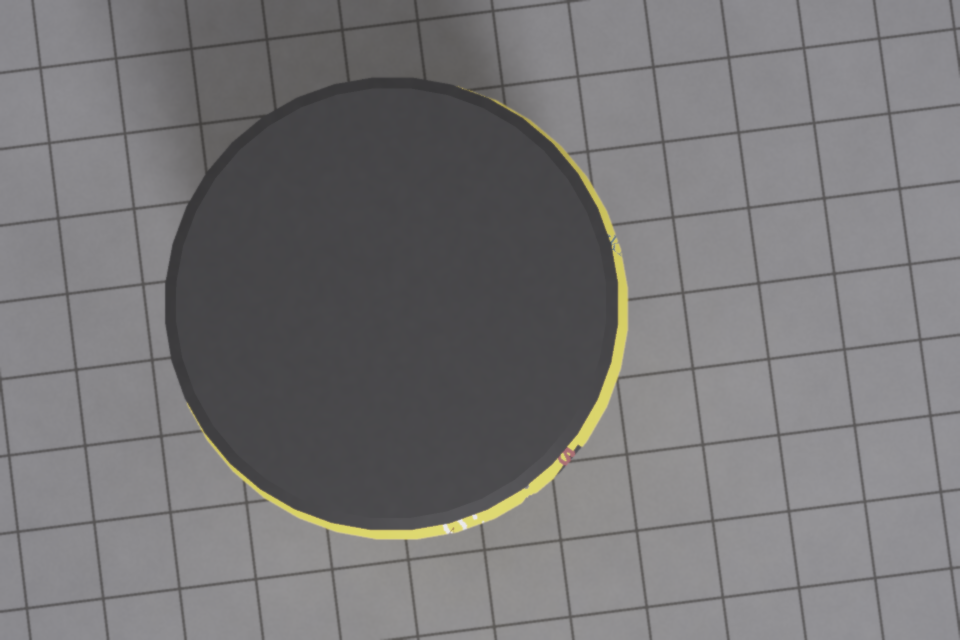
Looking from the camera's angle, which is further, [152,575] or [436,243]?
[152,575]

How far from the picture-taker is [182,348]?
248 millimetres

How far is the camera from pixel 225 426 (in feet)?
0.811

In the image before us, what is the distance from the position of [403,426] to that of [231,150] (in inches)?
1.90

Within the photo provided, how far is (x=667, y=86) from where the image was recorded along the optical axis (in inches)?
14.58

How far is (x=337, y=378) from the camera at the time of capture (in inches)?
9.75

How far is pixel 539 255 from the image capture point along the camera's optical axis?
0.814 feet

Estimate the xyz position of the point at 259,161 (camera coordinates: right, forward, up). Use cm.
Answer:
(-3.3, 24.9, 2.3)

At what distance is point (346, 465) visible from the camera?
0.247 meters

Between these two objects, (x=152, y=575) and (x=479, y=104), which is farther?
(x=152, y=575)

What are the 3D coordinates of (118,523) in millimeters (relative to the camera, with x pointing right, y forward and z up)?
(-79, 367, -44)

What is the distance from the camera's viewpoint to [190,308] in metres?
0.248

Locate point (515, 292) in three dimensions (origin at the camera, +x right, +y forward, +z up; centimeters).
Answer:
(0.5, 24.8, 0.4)

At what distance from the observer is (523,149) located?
24.9 centimetres

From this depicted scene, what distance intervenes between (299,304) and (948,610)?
0.612 ft

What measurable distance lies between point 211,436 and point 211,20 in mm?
149

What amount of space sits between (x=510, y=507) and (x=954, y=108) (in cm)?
16.3

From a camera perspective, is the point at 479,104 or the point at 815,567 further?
the point at 815,567

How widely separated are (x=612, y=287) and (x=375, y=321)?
0.035 m

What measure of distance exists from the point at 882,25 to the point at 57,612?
22.1 centimetres

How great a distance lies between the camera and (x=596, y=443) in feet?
1.206
